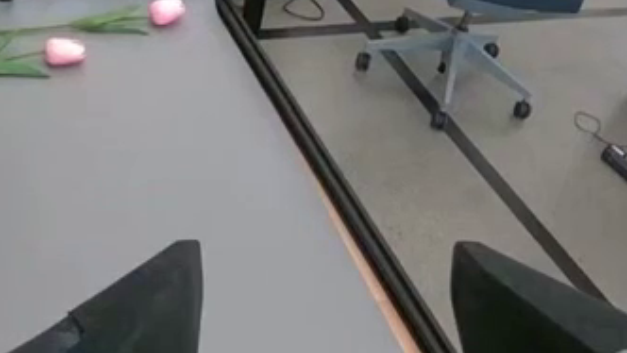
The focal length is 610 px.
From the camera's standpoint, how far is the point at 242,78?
2.502ft

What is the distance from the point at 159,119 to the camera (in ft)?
2.212

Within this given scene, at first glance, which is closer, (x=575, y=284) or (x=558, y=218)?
(x=575, y=284)

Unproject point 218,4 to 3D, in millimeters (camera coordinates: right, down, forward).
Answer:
(-136, -243, 852)

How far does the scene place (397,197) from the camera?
189.3 cm

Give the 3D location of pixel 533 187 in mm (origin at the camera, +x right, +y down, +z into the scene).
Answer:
(721, 36, 2074)

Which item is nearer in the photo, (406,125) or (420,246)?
(420,246)

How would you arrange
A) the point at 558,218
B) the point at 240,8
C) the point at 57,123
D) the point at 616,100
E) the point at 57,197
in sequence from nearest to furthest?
1. the point at 57,197
2. the point at 57,123
3. the point at 240,8
4. the point at 558,218
5. the point at 616,100

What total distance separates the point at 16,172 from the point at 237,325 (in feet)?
0.869

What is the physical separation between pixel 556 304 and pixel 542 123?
242.5 centimetres

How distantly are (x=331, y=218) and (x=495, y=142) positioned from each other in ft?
5.541

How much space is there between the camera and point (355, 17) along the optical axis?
101.87 inches

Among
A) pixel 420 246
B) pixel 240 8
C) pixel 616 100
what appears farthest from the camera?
pixel 616 100

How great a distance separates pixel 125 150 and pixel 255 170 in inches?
5.50

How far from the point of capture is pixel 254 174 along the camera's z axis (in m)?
0.652

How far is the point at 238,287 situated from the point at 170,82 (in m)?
0.296

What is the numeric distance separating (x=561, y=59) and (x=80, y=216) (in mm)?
2578

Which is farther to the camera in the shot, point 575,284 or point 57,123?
point 575,284

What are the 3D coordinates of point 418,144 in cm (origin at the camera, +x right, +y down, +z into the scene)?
(34.8, -11.0, 209.1)

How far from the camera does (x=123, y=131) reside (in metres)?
0.650

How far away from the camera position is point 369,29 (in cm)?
254.8

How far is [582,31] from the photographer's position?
2.949 m

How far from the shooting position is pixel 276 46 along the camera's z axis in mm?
2308
